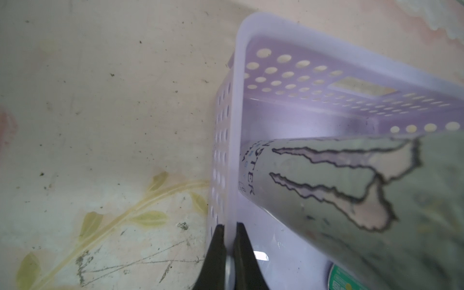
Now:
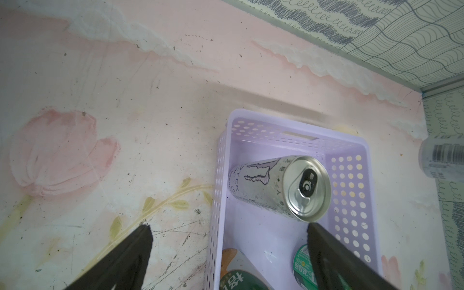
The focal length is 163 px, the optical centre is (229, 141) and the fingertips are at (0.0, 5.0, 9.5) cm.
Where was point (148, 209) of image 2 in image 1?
[91, 233]
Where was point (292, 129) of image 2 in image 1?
[367, 72]
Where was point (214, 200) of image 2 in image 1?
[210, 205]
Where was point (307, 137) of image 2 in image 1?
[378, 91]
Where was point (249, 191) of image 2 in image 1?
[283, 208]
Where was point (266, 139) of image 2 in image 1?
[298, 97]
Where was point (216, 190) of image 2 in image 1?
[214, 190]
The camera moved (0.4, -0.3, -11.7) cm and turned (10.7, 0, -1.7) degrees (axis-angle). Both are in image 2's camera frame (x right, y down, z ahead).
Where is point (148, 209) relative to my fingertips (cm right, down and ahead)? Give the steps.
In image 1: (91, 233)
Lens distortion: small
Without the rotation = (91, 233) rotated by (-10.7, 0, 1.7) degrees = (69, 273)
Disparity in x = 69 - 148 = -79 px
Pixels from centre = 69 - 229 = -160 px
Depth = (focal length · move right - pixels from centre · move ahead) / disparity = (163 · 0.4 - (-160) · (-11.7)) / (-79) = (65.2 - 1872) / (-79) = -1806.8 / (-79) = 22.9 cm
Right of the camera ≈ -11.3 cm
Down from the camera ≈ 8.9 cm
From the fingertips = (right, down, depth) - fingertips = (-11.3, 8.9, 22.9) - (0.0, 5.0, 9.5) = (-11.3, 3.9, 13.4) cm
Between the fingers? no
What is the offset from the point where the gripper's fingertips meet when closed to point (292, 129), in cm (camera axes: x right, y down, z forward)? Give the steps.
In image 1: (367, 72)
Lens distortion: small
Without the rotation = (367, 72) rotated by (-10.7, 0, 1.7) degrees = (361, 109)
Disparity in x = 361 - 292 = 69 px
Pixels from centre = 361 - 229 = 132 px
Depth = (focal length · move right - pixels from centre · move ahead) / disparity = (163 · 0.4 - 132 · (-11.7)) / 69 = (65.2 - (-1544.4)) / 69 = 1609.6 / 69 = 23.3 cm
Right of the camera = (x - centre x) · depth / focal length = (292 - 229) · 23.3 / 163 = 9.0 cm
Down from the camera = (y - centre y) · depth / focal length = (129 - 141) · 23.3 / 163 = -1.7 cm
From the fingertips = (right, down, depth) - fingertips = (9.0, -1.7, 23.3) - (0.0, 5.0, 9.5) = (9.0, -6.7, 13.8) cm
Between the fingers? no
